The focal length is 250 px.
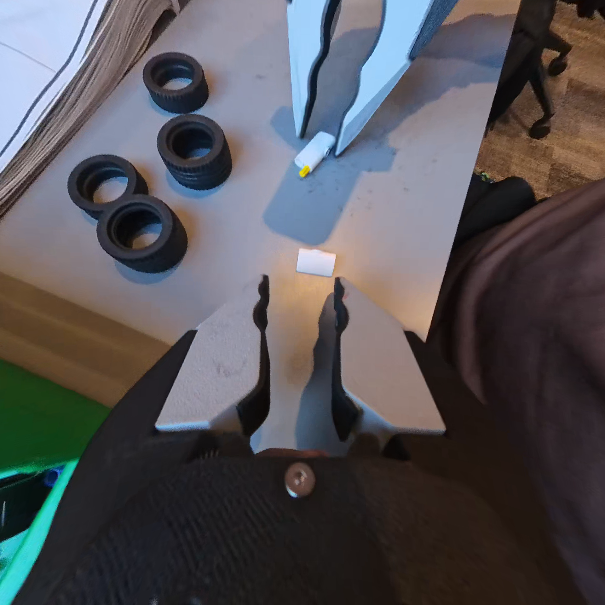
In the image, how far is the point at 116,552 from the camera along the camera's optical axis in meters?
0.04

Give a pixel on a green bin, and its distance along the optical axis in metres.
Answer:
[39,425], 0.089 metres

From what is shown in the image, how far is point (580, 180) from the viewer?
1.05 meters

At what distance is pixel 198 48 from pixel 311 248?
0.647 feet

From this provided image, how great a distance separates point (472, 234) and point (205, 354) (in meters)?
0.31

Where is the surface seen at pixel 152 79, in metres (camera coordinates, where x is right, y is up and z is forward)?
(-0.109, 0.162, 0.185)

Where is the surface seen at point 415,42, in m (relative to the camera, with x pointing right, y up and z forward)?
(0.059, 0.136, 0.132)

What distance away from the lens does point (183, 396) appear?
7.0 cm

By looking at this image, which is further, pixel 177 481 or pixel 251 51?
pixel 251 51

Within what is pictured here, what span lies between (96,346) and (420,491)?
17.6cm

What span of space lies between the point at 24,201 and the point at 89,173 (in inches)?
1.90

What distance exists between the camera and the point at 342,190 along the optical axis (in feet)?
0.61

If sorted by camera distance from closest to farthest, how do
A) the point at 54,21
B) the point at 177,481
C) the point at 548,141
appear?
1. the point at 177,481
2. the point at 54,21
3. the point at 548,141

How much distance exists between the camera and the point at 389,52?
0.14 metres

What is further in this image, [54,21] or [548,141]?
[548,141]

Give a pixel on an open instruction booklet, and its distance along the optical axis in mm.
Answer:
(49, 65), 166 mm

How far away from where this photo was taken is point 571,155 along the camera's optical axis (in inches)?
42.36

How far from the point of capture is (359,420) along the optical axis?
0.07m

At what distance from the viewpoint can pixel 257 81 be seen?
204mm
